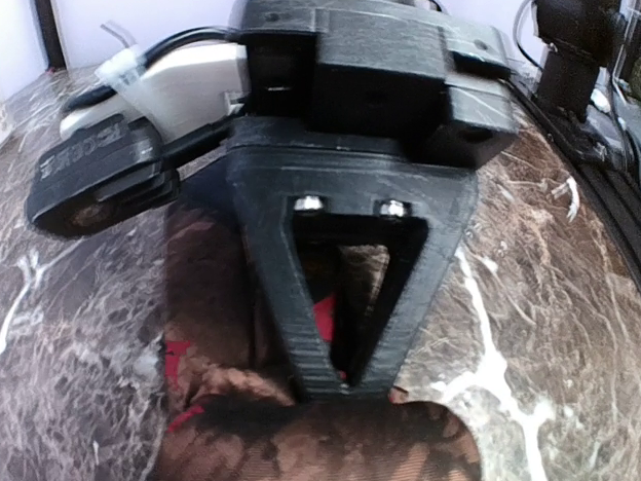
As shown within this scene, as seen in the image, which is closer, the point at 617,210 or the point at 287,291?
the point at 287,291

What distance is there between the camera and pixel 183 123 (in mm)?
100

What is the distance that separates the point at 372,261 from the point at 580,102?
287 mm

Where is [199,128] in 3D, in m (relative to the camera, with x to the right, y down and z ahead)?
(-0.037, -0.035, 0.101)

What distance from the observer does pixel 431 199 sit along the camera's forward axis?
0.08 metres

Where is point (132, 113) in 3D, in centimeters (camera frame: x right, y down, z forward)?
(-5.7, -3.9, 9.2)

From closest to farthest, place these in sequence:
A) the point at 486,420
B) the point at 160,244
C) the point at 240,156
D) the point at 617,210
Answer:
the point at 240,156 → the point at 486,420 → the point at 160,244 → the point at 617,210

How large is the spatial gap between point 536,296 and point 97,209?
0.597 ft

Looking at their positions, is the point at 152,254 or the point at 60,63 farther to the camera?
the point at 60,63

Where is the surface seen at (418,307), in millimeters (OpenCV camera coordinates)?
(25, 17, 88)

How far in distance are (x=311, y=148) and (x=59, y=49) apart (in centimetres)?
71.0

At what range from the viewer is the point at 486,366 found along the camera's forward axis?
12.0 centimetres

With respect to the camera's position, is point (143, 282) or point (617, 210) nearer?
point (143, 282)

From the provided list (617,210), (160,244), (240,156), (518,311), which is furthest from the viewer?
(617,210)

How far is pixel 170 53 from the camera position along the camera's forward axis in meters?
0.09

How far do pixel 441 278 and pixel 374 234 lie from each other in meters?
0.02

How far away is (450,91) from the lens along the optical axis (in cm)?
6.6

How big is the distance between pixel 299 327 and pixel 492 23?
22.67 inches

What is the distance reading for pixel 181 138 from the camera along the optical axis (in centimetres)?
10.1

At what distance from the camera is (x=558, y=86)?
0.26 meters

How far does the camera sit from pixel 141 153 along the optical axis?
8.9cm

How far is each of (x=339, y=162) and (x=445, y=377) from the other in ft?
0.29

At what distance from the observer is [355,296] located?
0.14 metres
